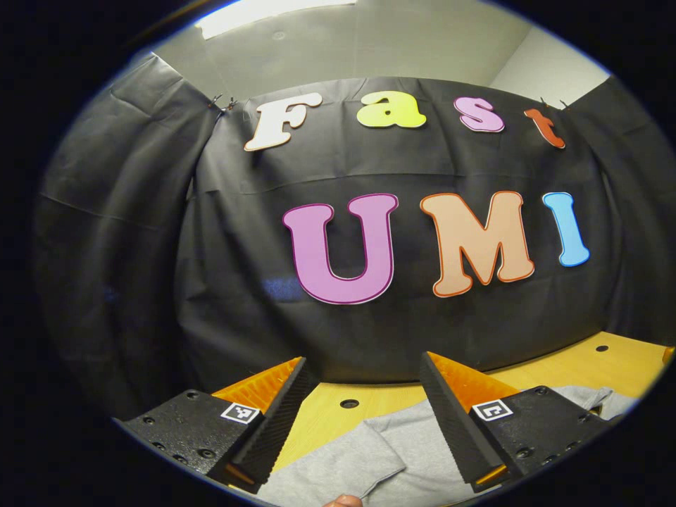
Operator: the depth at the point at x=431, y=331? Roughly is fine.
Robot: ~0.56 metres
Operator: Are the camera and the point at x=291, y=239 separated by more than 0.33 metres? Return a boolean.
Robot: True
Operator: In three-dimensional space, how far apart are the point at x=469, y=385 and the point at x=473, y=107? Roughly is fine.
Robot: ~1.06 metres
Operator: i need the depth for the point at x=187, y=314
Roughly is fine.
Robot: ~0.63 metres
Operator: Depth reading at the point at x=469, y=385? Roughly is fine.
Robot: ~0.08 metres
Operator: Say how far the point at x=417, y=293 is from the point at x=431, y=331. Roughly is fine.
Robot: ~0.13 metres
Operator: Give me the depth of the point at x=473, y=107. Roughly is fine.
Robot: ~0.62 metres
Operator: Let me know the depth of the point at x=296, y=226. Roughly is fine.
Robot: ~0.66 metres
